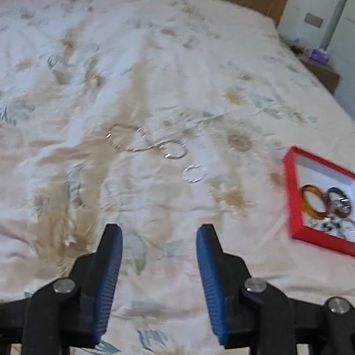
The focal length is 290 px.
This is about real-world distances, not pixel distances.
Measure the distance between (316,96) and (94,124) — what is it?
2.732ft

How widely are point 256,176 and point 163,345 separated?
0.35 metres

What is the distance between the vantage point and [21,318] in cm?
6.3

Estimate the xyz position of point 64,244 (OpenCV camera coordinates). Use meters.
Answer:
(-0.142, 0.086, 0.335)

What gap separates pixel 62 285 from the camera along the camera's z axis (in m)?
0.08

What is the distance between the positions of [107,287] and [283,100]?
0.85 metres

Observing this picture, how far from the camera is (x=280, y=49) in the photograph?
131.2 centimetres

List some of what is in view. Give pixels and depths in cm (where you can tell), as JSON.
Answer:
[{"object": "small bracelet", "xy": [194, 173]}, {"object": "red box", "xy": [294, 193], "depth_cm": 47.7}, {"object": "thin chain", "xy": [125, 138]}]

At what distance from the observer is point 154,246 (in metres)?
0.37

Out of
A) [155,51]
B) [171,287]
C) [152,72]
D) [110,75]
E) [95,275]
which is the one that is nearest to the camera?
[95,275]

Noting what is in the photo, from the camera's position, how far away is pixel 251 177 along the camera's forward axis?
51.9cm

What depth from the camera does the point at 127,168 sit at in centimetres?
45.8

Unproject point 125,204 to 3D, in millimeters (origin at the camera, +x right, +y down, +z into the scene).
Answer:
(-76, 41, 409)

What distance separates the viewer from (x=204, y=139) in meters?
0.55

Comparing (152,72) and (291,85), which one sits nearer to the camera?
(152,72)

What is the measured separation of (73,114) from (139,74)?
8.88 inches

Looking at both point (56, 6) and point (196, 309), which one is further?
point (56, 6)

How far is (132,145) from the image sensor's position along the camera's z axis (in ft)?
1.62
